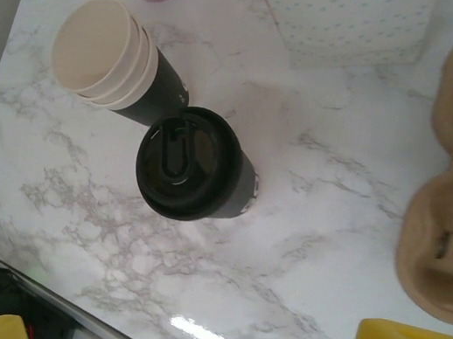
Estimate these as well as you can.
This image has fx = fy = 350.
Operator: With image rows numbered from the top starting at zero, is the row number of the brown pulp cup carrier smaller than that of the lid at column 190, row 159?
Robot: no
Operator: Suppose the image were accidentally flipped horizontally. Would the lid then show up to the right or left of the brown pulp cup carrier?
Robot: right
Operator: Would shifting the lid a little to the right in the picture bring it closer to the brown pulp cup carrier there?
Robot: yes
